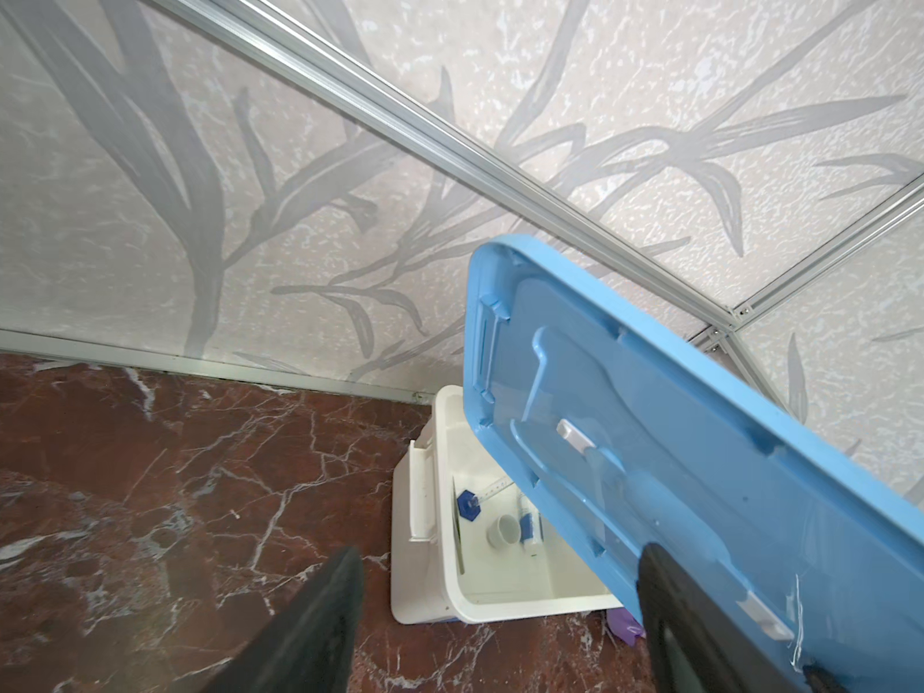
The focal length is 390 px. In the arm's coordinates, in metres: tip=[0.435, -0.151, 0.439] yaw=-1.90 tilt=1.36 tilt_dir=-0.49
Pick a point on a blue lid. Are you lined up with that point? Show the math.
Blue lid: at (639, 443)
Going straight down, the gripper lands: below the picture
Error right in the picture ~ 0.112 m
Error up in the picture ~ 0.090 m
Picture right, in the arm's axes = (cos(yaw), sin(yaw)) = (cos(-1.90), sin(-1.90)) = (-0.323, -0.946)
Picture up, in the arm's axes = (-sin(yaw), cos(yaw)) = (0.946, -0.323)
Move = error right * picture right + error up * picture up = 0.112 * (-0.323, -0.946) + 0.090 * (0.946, -0.323) = (0.049, -0.135) m
Target = tip + move = (0.435, -0.151) + (0.049, -0.135) = (0.484, -0.286) m
Length of the move = sqrt(0.049**2 + (-0.135)**2) = 0.144 m
Lined up (within 0.02 m)? 0.144 >= 0.02, so no
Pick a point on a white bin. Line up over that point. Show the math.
White bin: at (454, 578)
Going straight down, the gripper lands: below the picture
Error right in the picture ~ 0.140 m
Error up in the picture ~ 0.095 m
Picture right, in the arm's axes = (cos(yaw), sin(yaw)) = (cos(-1.90), sin(-1.90)) = (-0.323, -0.946)
Picture up, in the arm's axes = (-sin(yaw), cos(yaw)) = (0.946, -0.323)
Move = error right * picture right + error up * picture up = 0.140 * (-0.323, -0.946) + 0.095 * (0.946, -0.323) = (0.045, -0.163) m
Target = tip + move = (0.435, -0.151) + (0.045, -0.163) = (0.480, -0.314) m
Length of the move = sqrt(0.045**2 + (-0.163)**2) = 0.169 m
Lined up already (within 0.02 m)? 0.169 >= 0.02, so no
